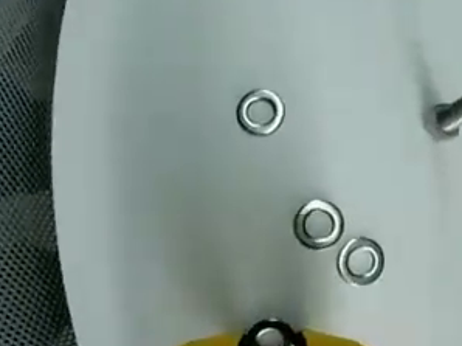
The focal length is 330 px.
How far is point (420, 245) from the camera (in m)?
0.124
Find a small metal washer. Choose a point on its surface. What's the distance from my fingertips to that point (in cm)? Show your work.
Where the fingertips would meet: at (287, 322), depth ≈ 12.8 cm
Small metal washer: at (258, 128), depth ≈ 13.0 cm
Ahead = object depth − fingertip depth = 13.0 − 12.8 = 0.2 cm
Right of the fingertips ≈ -1.2 cm
Down from the fingertips ≈ -7.9 cm
Straight-line distance = √(ahead² + right² + down²) = √(0.2² + (-1.2)² + (-7.9)²) = 8.0 cm
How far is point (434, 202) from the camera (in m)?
0.125
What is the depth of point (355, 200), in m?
0.127
